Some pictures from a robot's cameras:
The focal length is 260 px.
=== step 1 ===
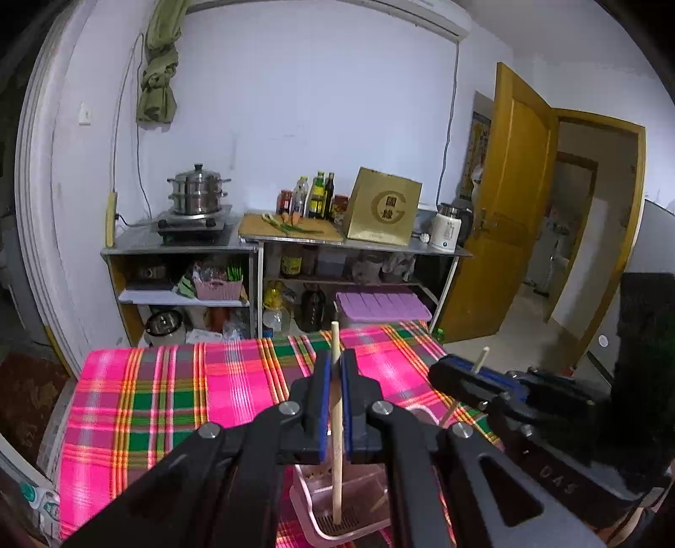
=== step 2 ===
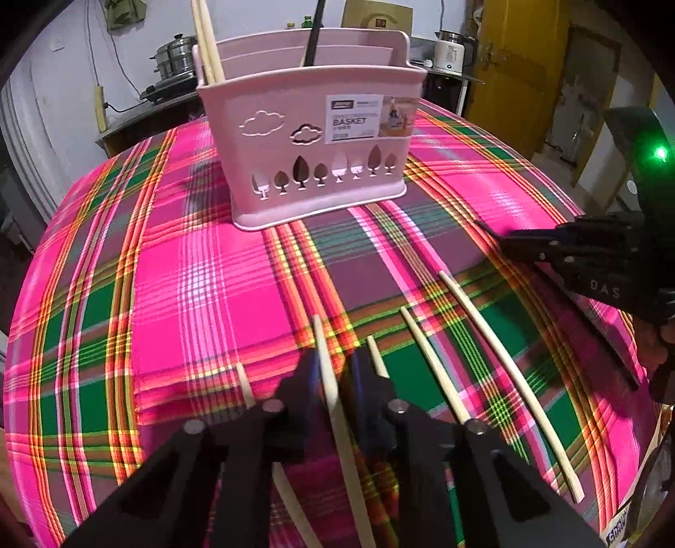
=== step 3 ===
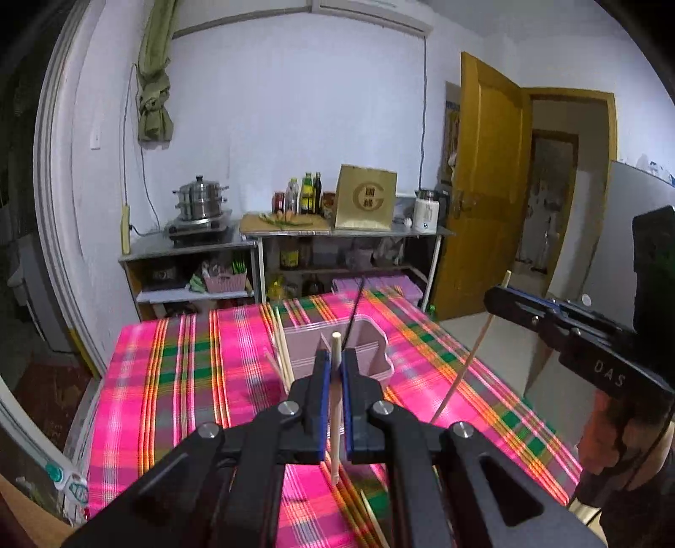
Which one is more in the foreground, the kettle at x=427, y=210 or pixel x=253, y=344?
pixel x=253, y=344
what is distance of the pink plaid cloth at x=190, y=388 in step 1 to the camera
about 0.363 metres
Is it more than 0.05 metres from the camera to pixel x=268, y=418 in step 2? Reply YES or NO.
YES
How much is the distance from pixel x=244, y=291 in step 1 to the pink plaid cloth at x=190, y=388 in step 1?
about 0.796 metres
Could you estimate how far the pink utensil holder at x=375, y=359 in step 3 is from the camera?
about 0.369 metres
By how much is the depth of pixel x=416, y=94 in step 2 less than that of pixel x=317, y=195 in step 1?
1.239 metres
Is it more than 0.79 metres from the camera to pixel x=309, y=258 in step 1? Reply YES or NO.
YES
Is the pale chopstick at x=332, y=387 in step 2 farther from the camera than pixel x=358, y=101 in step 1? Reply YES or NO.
NO
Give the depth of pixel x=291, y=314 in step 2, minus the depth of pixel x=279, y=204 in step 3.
-1.377 metres
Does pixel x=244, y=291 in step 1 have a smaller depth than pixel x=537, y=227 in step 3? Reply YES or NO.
YES
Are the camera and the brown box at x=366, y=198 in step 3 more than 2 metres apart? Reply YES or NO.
NO
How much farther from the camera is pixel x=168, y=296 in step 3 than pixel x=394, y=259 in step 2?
1.010 metres
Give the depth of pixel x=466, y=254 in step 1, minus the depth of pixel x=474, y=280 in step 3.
-0.504 metres
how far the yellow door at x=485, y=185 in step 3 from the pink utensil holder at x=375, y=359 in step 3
about 1.632 metres
